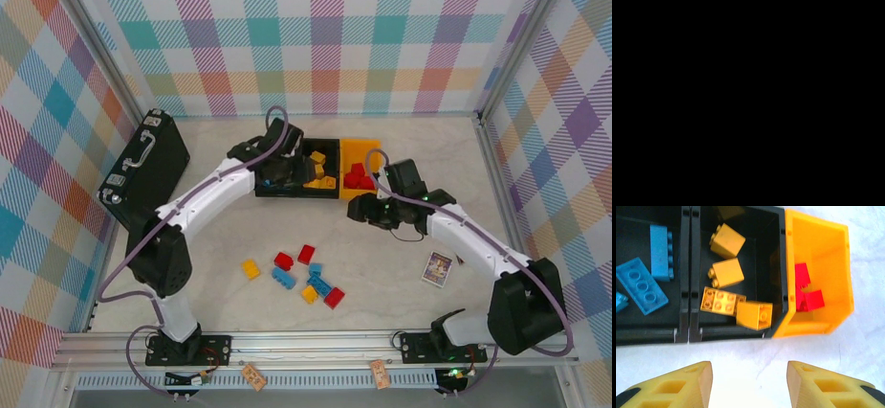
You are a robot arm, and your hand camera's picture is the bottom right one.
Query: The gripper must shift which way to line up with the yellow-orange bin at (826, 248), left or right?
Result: right
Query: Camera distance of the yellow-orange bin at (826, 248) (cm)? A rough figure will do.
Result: 29 cm
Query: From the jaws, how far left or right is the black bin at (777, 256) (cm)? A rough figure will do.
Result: right by 4 cm
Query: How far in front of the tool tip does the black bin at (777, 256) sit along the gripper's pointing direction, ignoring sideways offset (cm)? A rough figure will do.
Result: 16 cm
